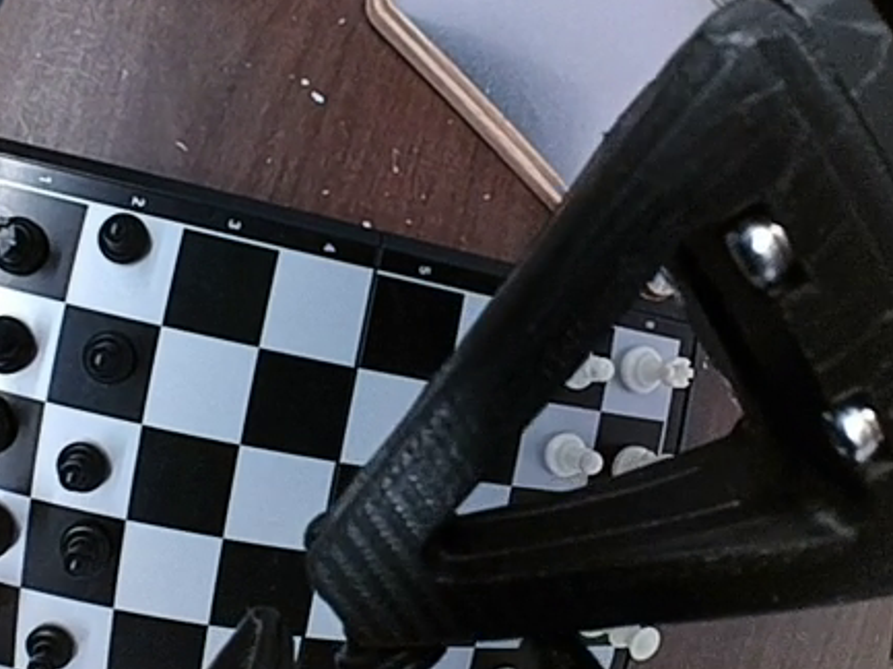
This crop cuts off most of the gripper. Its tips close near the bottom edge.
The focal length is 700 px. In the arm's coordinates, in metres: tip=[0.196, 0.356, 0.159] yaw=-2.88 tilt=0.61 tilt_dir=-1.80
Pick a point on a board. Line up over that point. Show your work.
Board: at (281, 331)
Going straight down, the gripper lands at: (405, 639)
Error right in the image ~ 0.002 m
Error up in the image ~ 0.048 m
Image right, in the arm's axes = (cos(yaw), sin(yaw)) = (cos(-2.88), sin(-2.88)) = (-0.966, -0.259)
Image up, in the arm's axes = (-sin(yaw), cos(yaw)) = (0.259, -0.966)
Move = error right * image right + error up * image up = 0.002 * (-0.966, -0.259) + 0.048 * (0.259, -0.966) = (0.011, -0.047) m
Goal = tip + move = (0.196, 0.356) + (0.011, -0.047) = (0.207, 0.309) m
Distance to move = sqrt(0.011**2 + (-0.047)**2) = 0.048 m
Already lined up (within 0.02 m)? 0.048 >= 0.02, so no
